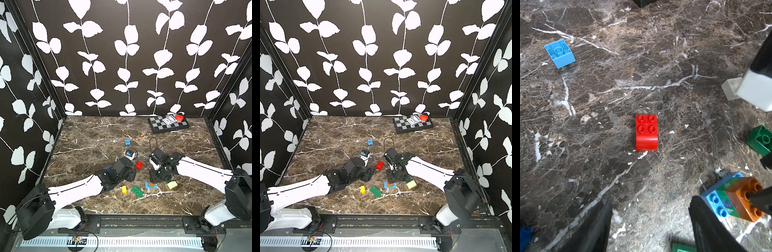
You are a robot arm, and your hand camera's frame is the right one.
[INFO] the red brick at (647,131) camera range: 20.3 cm
[INFO] depth diff the point at (610,44) - the point at (602,117): 4.9 cm
[INFO] the point at (752,149) depth value: 23.4 cm
[INFO] the red brick at (647,131) to the point at (673,62) dist: 15.5 cm
[INFO] the point at (654,58) depth: 27.5 cm
[INFO] range to the point at (577,52): 25.8 cm
